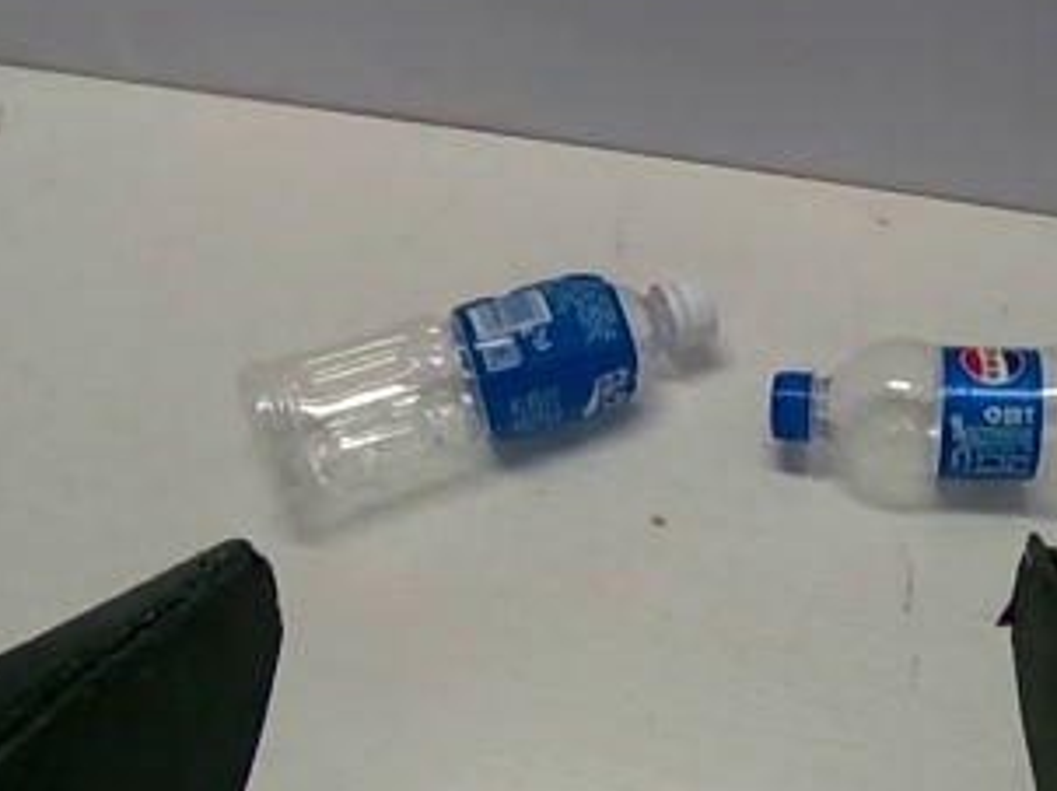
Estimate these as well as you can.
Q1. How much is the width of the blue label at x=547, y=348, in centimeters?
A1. ~7.1cm

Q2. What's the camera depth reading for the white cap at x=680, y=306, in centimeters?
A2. ~62.3cm

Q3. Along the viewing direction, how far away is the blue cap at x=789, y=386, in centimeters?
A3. ~59.2cm

